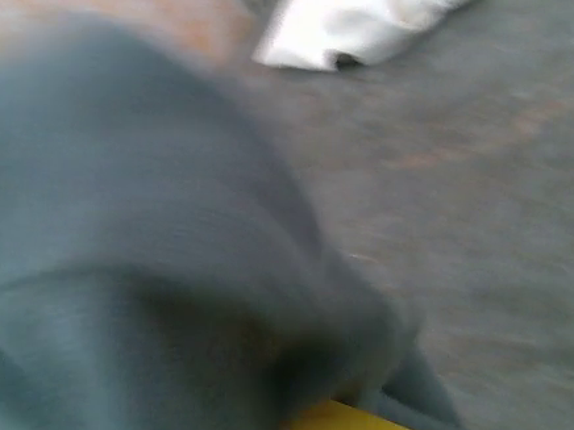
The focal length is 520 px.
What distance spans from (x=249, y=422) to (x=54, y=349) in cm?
2.8

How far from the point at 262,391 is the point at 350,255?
0.301 metres

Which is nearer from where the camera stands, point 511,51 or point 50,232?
point 50,232

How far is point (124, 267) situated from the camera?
0.070 metres

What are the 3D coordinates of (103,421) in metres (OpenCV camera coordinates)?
(-0.023, 0.025, 0.061)

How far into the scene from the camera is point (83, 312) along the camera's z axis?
0.214 ft

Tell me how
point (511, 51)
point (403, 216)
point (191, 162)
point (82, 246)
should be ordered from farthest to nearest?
point (511, 51), point (403, 216), point (191, 162), point (82, 246)

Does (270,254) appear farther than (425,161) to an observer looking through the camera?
No

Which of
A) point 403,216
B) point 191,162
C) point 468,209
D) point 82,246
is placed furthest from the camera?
point 403,216

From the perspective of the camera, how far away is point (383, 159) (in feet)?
1.342

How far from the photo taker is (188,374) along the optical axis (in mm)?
67

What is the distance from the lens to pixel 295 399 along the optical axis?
82 mm

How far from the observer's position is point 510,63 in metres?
0.386

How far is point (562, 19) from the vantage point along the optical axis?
38.0 centimetres

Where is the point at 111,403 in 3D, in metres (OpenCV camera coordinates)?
(-0.022, 0.023, 0.062)

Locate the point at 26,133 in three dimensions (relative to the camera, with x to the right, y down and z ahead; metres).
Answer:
(-0.046, -0.014, 0.087)

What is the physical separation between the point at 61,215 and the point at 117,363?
1.05 inches

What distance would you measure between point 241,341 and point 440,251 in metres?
0.276

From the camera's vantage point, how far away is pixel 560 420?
24.3 centimetres

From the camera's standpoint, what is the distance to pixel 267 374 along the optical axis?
0.079 metres

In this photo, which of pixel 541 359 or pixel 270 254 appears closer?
pixel 270 254

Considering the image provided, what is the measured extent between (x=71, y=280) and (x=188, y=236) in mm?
19

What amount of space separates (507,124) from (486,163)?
0.108 feet
